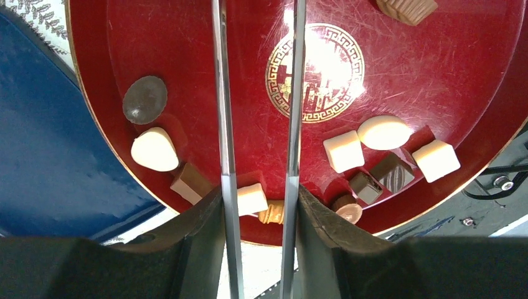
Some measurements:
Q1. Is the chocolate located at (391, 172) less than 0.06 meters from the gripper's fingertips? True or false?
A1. false

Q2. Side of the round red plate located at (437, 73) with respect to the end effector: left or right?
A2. right

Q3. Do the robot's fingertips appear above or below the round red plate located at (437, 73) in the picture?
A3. below

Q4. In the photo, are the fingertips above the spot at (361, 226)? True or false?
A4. true

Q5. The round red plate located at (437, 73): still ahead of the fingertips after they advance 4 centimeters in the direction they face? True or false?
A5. true

